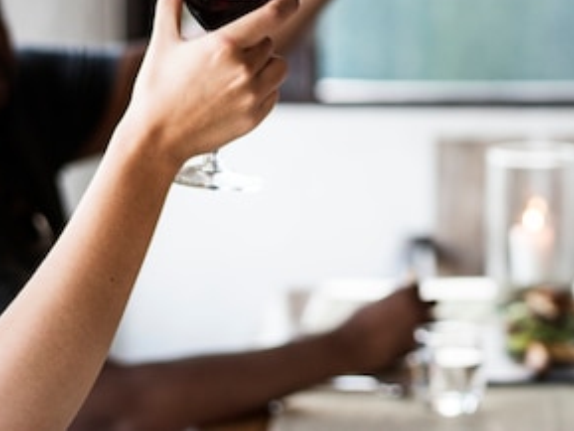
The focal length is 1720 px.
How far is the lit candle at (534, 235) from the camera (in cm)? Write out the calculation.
Edge pixels: (533, 196), (533, 284)
Physical size: about 15.3 cm
Size in the image = 284 - 196 = 88 px
Depth = focal length * physical size / size in the image = 1720 * 15.3 / 88 = 299.0 cm
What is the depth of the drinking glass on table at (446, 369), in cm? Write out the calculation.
Edge pixels: (449, 320), (449, 417)
Physical size: about 12.7 cm
Size in the image = 417 - 320 = 97 px
Depth = focal length * physical size / size in the image = 1720 * 12.7 / 97 = 225.2 cm
